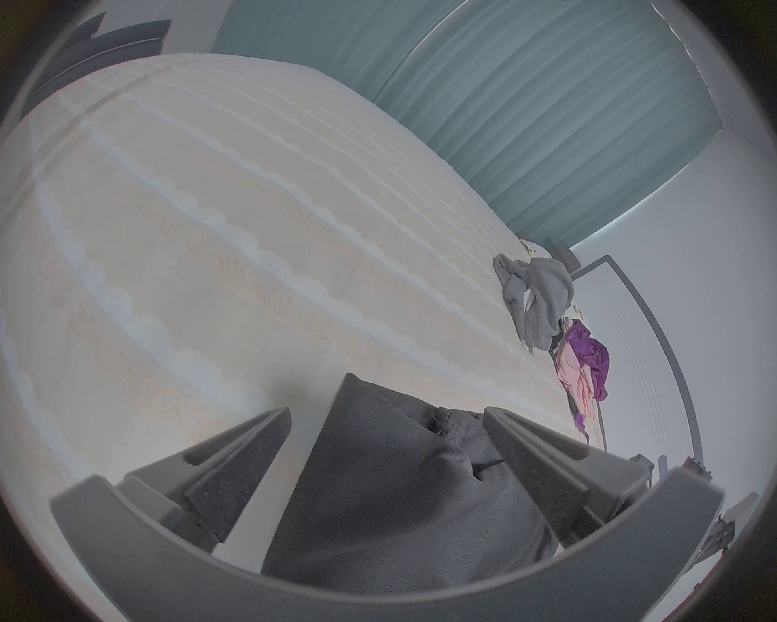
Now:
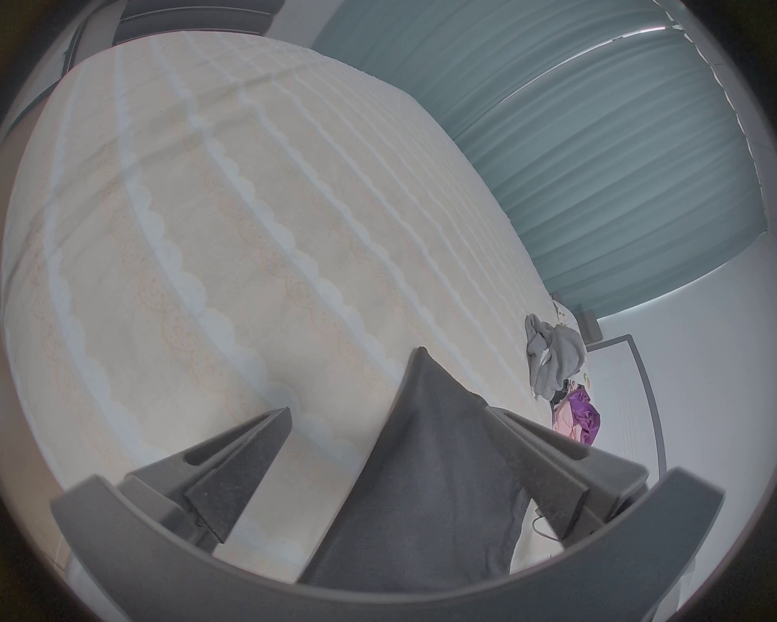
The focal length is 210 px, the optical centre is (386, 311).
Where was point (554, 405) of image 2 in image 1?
[553, 351]
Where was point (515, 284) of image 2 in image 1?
[470, 226]
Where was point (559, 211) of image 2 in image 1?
[504, 147]
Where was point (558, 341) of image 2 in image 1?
[538, 277]
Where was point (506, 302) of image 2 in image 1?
[462, 246]
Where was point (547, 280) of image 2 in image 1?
[509, 221]
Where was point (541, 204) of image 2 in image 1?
[482, 145]
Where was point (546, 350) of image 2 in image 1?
[528, 291]
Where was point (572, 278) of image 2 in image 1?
[535, 213]
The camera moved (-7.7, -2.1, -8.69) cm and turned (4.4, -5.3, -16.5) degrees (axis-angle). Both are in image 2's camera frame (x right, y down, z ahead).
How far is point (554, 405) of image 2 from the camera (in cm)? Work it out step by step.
Same point in image 1: (553, 351)
Lens distortion: too large to triangulate
Estimated depth ~ 47.7 cm
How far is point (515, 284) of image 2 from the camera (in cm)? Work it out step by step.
Same point in image 1: (470, 226)
Lens distortion: too large to triangulate
Estimated depth ~ 53.1 cm
